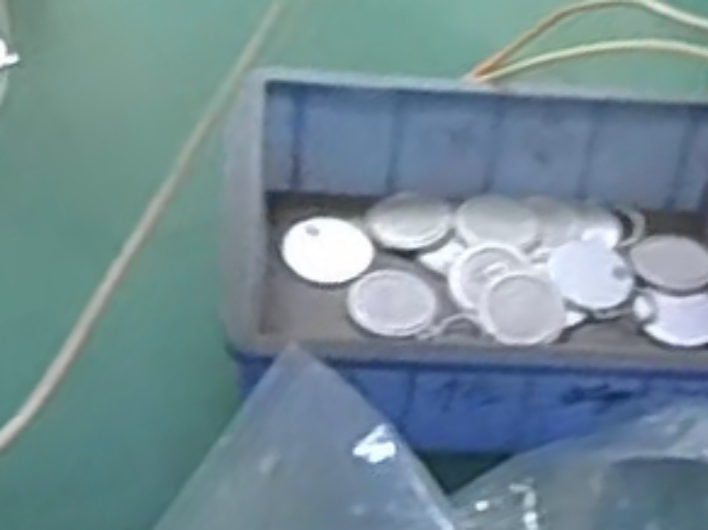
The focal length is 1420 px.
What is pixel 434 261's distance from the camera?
0.67 metres

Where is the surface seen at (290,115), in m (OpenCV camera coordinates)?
(-0.030, -0.070, 0.669)

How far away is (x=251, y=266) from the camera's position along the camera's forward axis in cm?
56.1

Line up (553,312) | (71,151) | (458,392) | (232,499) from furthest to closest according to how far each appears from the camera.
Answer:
(71,151), (553,312), (458,392), (232,499)

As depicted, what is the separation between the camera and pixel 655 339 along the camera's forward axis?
0.64 meters

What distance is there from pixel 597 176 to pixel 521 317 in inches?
3.72

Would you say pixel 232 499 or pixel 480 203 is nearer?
pixel 232 499

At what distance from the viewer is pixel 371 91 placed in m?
0.66

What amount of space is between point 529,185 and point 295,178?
0.373 feet

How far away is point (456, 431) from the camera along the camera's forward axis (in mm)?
579

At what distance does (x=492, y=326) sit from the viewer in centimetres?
63.7

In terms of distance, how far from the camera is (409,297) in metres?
0.65

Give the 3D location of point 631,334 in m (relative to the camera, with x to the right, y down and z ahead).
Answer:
(0.126, 0.032, 0.644)

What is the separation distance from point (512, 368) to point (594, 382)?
35mm

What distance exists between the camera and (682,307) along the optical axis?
2.144ft

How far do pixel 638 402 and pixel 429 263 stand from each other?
14.2 centimetres

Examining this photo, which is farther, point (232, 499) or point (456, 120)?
point (456, 120)

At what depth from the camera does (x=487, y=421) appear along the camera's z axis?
576 millimetres

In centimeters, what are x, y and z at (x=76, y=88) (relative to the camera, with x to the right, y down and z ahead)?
(-14.7, -9.4, 76.2)

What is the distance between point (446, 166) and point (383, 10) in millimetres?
179

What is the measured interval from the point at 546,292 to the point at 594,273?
0.03m

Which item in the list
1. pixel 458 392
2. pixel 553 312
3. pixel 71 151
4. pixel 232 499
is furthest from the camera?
pixel 71 151
